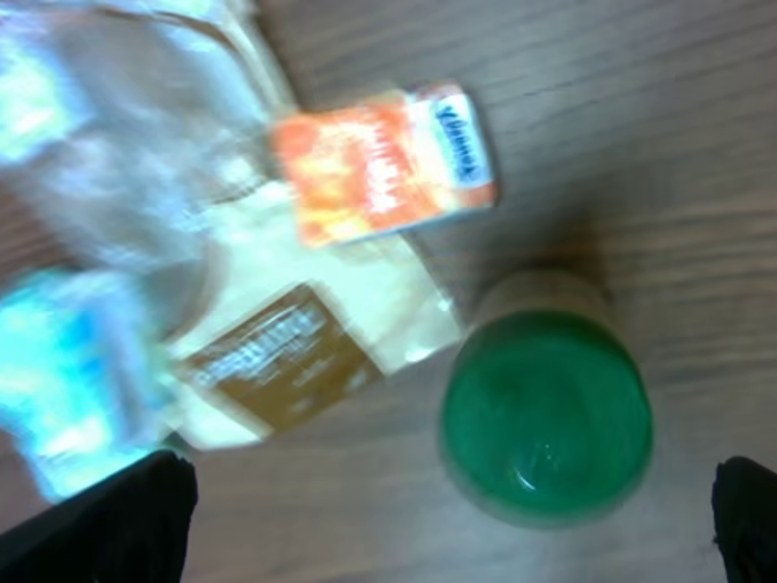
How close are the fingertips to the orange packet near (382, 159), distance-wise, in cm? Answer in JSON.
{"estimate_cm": 14}
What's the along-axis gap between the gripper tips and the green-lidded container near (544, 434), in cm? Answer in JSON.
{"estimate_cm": 6}
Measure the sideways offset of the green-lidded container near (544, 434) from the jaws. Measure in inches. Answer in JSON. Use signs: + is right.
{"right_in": 1}
